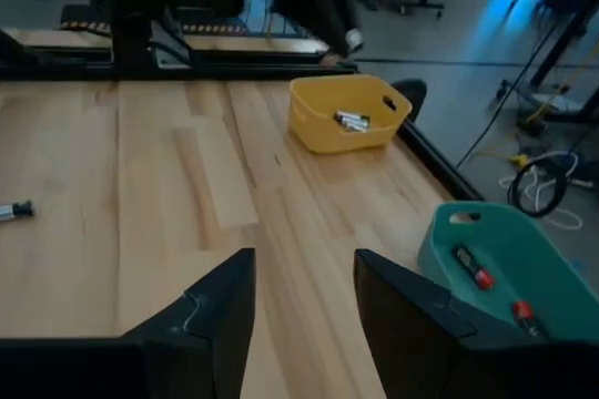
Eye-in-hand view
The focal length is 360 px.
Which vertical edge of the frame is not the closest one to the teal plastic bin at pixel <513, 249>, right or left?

left

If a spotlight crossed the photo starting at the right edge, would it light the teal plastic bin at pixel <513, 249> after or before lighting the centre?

before

